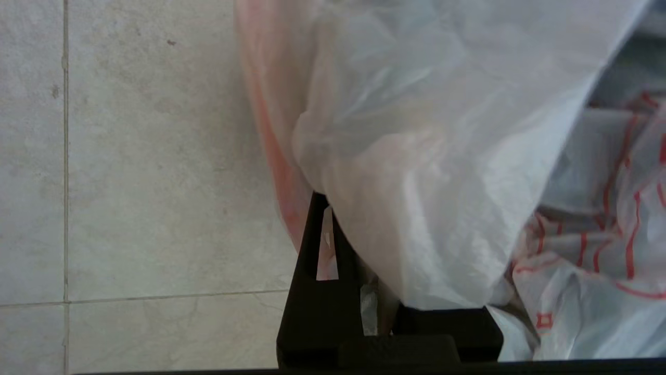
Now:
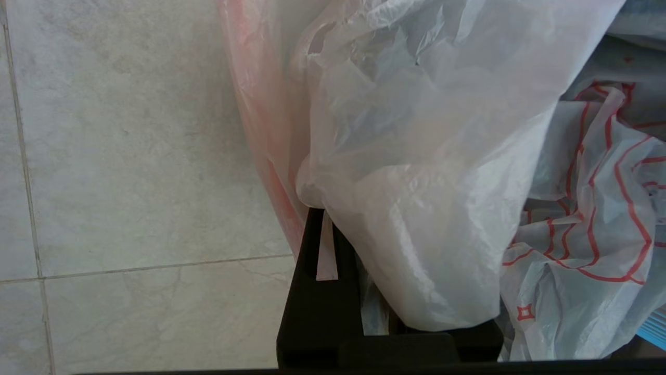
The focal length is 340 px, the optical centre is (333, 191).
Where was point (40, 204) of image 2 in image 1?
[75, 231]
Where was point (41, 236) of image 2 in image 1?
[71, 261]
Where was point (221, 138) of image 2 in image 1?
[247, 174]
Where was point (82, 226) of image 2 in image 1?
[110, 254]
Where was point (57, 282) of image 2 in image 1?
[81, 306]
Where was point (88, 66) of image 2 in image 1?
[132, 106]
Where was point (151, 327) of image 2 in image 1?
[164, 356]
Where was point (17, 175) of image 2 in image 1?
[58, 203]
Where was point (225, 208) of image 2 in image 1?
[245, 241]
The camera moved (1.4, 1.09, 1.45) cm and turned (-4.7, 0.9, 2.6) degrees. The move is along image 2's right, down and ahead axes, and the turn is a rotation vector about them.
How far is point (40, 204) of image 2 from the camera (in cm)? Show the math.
Same point in image 1: (75, 231)
Lens distortion: small
Without the rotation = (75, 231) rotated by (4.7, -0.9, -2.6) degrees = (70, 215)
Shift in x = 70 - 40 = 30 px
Pixels from centre = 70 - 333 = -263 px
Depth = (focal length * move right - pixels from centre * move ahead) / shift = (340 * 1.4 - (-263) * 1.45) / 30 = (476 - (-381.35)) / 30 = 857.35 / 30 = 28.6 cm
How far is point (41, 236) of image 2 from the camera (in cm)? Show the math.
Same point in image 1: (71, 261)
Lens distortion: small
Without the rotation = (71, 261) rotated by (4.7, -0.9, -2.6) degrees = (69, 245)
Shift in x = 69 - 41 = 28 px
Pixels from centre = 69 - 333 = -264 px
Depth = (focal length * move right - pixels from centre * move ahead) / shift = (340 * 1.4 - (-264) * 1.45) / 28 = (476 - (-382.8)) / 28 = 858.8 / 28 = 30.7 cm
